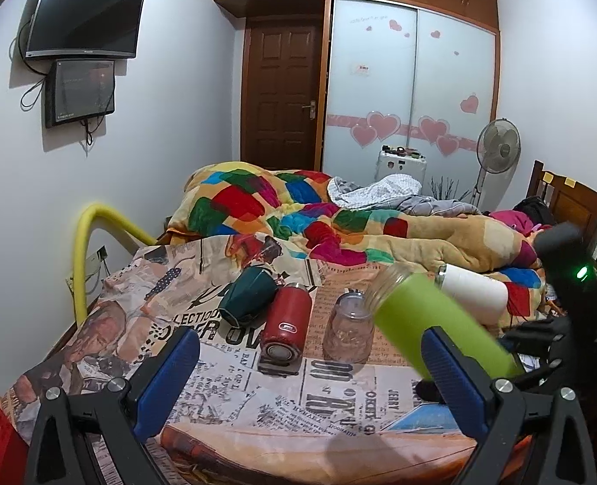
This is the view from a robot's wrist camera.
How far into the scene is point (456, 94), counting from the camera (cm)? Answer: 170.0 centimeters
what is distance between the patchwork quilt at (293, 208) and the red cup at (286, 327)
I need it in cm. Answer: 73.0 centimeters
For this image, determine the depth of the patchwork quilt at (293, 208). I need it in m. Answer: 1.022 meters
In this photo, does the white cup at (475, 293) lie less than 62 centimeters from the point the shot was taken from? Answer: yes
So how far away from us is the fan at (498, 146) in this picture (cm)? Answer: 136.8 centimeters
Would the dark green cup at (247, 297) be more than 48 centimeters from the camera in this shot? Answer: no
